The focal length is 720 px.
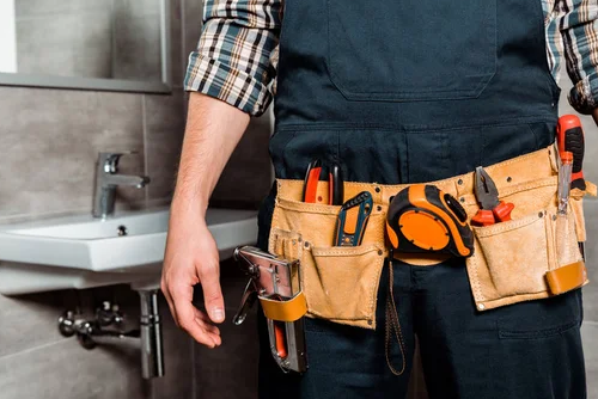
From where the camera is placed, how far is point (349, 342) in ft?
3.04

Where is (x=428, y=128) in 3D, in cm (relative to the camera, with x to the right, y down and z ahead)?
(16, -9, 87)

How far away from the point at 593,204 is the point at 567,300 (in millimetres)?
743

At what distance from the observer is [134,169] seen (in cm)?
191

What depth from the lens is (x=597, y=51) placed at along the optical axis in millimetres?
929

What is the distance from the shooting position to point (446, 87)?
2.86 ft

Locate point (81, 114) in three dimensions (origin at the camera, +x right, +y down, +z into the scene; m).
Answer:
(-0.52, -0.20, 1.76)

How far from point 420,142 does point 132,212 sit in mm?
1199

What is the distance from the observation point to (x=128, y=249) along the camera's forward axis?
4.57 feet

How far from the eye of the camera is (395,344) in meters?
0.92

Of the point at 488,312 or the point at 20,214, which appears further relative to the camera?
the point at 20,214

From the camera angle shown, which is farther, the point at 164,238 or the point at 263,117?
the point at 263,117

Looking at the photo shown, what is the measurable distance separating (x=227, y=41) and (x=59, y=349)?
101 centimetres

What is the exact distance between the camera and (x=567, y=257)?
2.82 feet

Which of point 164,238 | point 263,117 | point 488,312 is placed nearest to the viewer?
point 488,312

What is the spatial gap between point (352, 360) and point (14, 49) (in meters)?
1.12

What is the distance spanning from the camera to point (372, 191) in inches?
35.1

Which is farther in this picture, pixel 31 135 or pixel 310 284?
pixel 31 135

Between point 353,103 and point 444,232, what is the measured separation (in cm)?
20

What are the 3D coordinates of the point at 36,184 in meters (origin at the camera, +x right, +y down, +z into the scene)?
(-0.59, -0.03, 1.66)

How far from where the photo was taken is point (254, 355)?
200 centimetres

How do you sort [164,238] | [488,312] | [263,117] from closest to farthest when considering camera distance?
[488,312] → [164,238] → [263,117]

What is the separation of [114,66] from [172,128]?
0.24 meters
